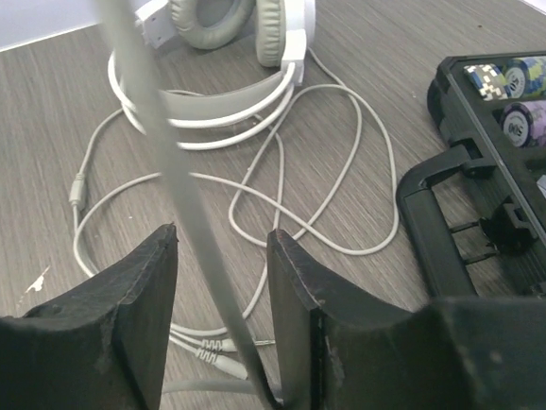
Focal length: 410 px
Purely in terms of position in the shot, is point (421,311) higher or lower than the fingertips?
lower
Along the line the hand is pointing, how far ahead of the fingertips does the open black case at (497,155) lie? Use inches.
4.7 in
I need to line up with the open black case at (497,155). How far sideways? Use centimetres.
19.4 cm to the right
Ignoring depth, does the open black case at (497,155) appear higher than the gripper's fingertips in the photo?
yes
